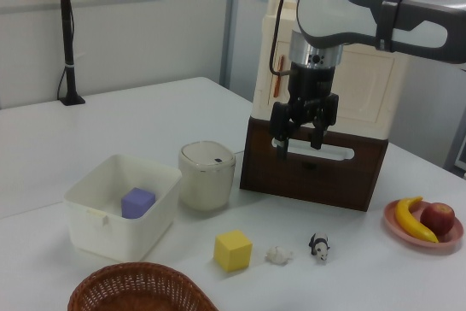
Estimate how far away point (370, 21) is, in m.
0.656
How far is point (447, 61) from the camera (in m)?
0.622
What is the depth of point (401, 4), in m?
0.629
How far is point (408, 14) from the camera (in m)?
0.625
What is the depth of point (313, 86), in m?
0.866
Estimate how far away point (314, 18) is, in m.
0.699
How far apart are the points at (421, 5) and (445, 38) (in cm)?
5.1
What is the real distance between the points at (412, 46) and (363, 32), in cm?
6.7
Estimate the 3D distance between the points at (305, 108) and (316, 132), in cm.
8.8
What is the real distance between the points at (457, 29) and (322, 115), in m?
0.351
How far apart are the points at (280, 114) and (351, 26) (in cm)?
23.0
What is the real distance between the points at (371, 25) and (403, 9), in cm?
4.2
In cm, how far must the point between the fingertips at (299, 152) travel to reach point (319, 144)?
4.5
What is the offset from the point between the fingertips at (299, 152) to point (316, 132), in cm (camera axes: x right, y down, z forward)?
3.4, -3.8, 1.1
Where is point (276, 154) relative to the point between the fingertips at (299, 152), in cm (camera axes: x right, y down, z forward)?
-4.5, 0.6, -3.1
